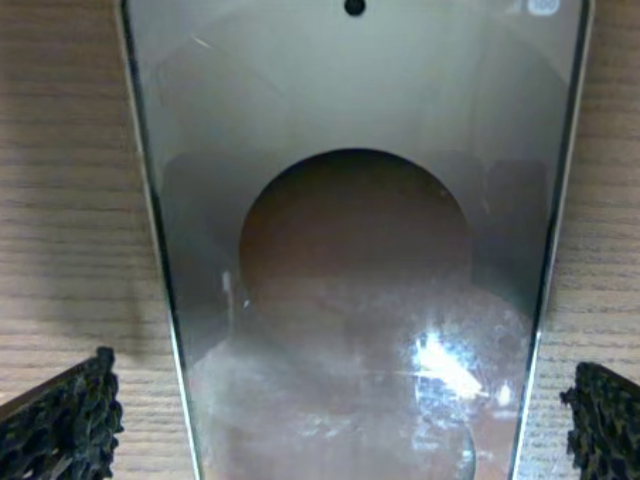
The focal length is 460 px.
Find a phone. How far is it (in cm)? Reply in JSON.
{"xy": [354, 99], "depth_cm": 8.0}
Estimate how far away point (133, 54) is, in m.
0.076
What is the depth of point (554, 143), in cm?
8.2
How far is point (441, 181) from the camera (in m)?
0.085
